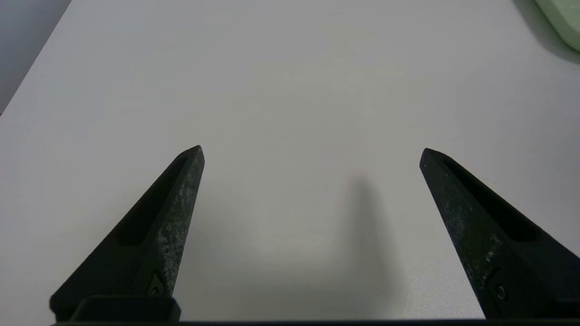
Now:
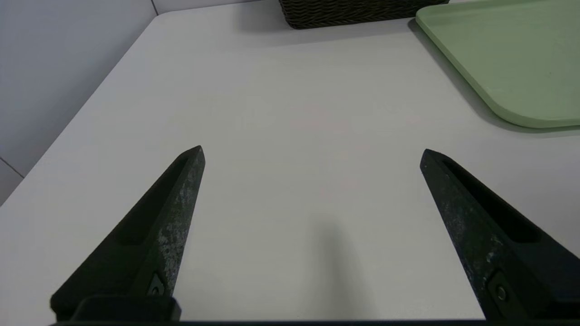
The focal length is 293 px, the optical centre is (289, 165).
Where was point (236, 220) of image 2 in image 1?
[237, 171]
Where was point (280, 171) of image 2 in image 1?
[289, 112]
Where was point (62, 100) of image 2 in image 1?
[27, 15]
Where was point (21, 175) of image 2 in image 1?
out of view
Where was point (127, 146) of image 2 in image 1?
[109, 78]
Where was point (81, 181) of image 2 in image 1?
[60, 119]
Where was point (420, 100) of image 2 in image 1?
[466, 21]
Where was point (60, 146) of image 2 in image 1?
[33, 76]
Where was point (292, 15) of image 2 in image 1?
out of view
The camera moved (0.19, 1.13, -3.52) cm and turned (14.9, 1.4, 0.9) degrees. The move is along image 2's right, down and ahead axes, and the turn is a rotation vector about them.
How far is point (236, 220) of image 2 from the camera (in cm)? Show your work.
Same point in image 1: (237, 171)
Lens distortion: small
Without the rotation = (237, 171) rotated by (-14.9, -1.4, -0.9) degrees = (228, 251)
Disparity in y = 251 − 220 = 31 px
Pixels from centre = 251 − 165 = 86 px
Depth = (focal length × move down − pixels from centre × move ahead) / disparity = (293 × 1.13 − 86 × (-3.52)) / 31 = (331.09 − (-302.72)) / 31 = 633.81 / 31 = 20.4 cm
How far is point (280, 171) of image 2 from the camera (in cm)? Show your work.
Same point in image 1: (289, 112)
Lens distortion: small
Without the rotation = (289, 112) rotated by (-14.9, -1.4, -0.9) degrees = (282, 189)
Disparity in y = 189 − 171 = 18 px
Pixels from centre = 189 − 165 = 24 px
Depth = (focal length × move down − pixels from centre × move ahead) / disparity = (293 × 1.13 − 24 × (-3.52)) / 18 = (331.09 − (-84.48)) / 18 = 415.57 / 18 = 23.1 cm
